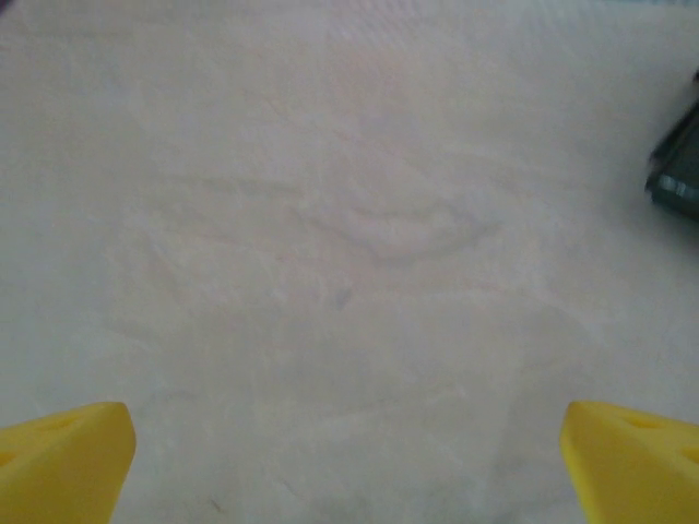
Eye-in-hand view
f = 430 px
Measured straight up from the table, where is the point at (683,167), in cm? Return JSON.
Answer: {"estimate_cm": 3.8}
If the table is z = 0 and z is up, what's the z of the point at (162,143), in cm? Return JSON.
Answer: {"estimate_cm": 0.0}
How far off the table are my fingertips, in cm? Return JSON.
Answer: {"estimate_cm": 6.5}
